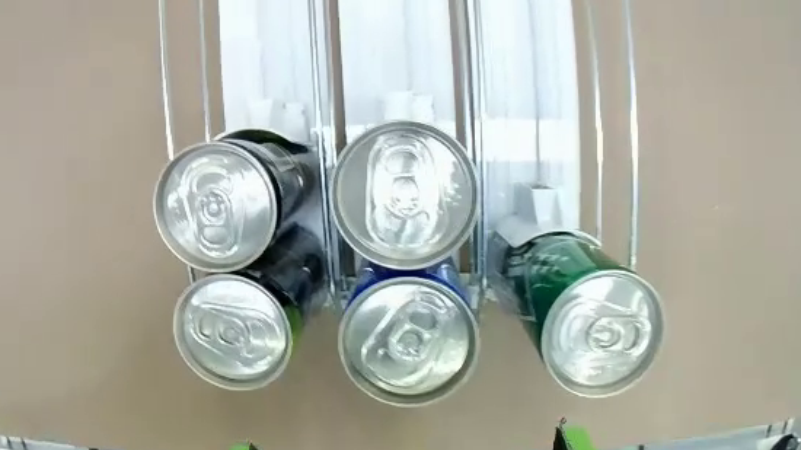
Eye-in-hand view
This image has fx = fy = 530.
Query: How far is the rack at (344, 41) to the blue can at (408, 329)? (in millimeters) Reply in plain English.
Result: The segment joining the rack at (344, 41) and the blue can at (408, 329) has a length of 190 millimeters.
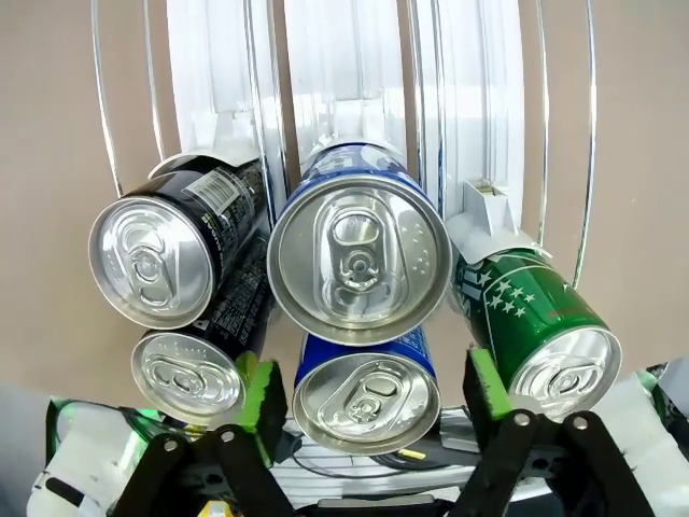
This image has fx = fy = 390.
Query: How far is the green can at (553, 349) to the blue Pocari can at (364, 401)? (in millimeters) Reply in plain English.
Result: The segment joining the green can at (553, 349) and the blue Pocari can at (364, 401) has a length of 68 millimeters.
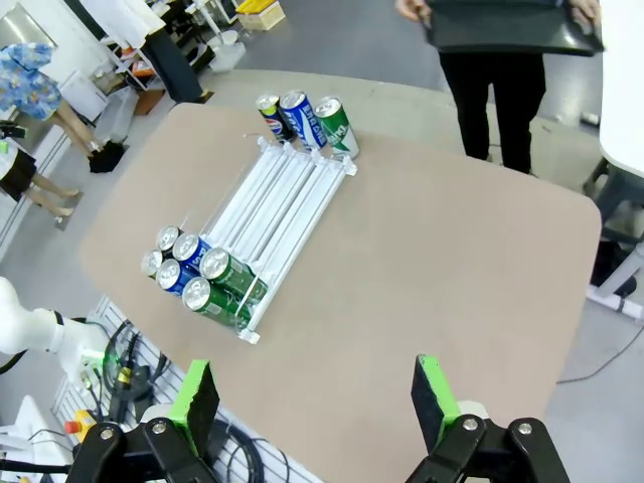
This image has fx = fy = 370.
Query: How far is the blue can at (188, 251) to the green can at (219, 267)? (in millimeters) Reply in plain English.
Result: The segment joining the blue can at (188, 251) and the green can at (219, 267) has a length of 76 millimeters.
